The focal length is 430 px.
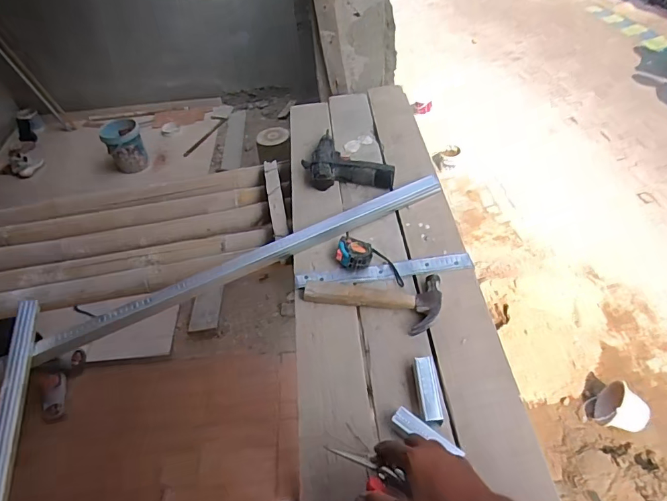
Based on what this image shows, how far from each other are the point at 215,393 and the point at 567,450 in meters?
1.852

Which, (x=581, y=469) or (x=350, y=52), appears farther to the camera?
(x=581, y=469)

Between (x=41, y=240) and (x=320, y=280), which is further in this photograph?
(x=41, y=240)

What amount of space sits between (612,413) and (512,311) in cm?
66.3

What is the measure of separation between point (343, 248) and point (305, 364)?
23.6cm

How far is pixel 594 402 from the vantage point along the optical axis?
7.383 feet

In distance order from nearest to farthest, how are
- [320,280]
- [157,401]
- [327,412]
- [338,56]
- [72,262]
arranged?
[327,412], [320,280], [72,262], [338,56], [157,401]

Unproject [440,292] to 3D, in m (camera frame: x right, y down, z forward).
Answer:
(0.193, 0.076, 0.779)

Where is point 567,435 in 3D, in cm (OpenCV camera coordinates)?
(118.4, 93.6, 218.9)

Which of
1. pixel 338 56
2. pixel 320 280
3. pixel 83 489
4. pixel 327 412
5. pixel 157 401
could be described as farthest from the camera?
pixel 157 401

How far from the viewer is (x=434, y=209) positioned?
0.941m

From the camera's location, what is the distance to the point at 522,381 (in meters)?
2.377

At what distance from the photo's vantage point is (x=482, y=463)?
611mm

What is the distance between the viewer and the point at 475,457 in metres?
0.617

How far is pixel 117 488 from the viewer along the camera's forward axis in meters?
2.080

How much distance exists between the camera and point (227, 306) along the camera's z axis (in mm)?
2548

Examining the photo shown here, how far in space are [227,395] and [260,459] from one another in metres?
0.395

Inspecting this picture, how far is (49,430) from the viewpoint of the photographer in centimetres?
208.4

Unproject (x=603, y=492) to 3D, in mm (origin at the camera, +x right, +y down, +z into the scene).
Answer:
(1247, 1117, 1997)

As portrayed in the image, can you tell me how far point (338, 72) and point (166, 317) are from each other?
1.790 metres

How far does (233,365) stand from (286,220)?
5.479ft

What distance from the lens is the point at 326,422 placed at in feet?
2.157
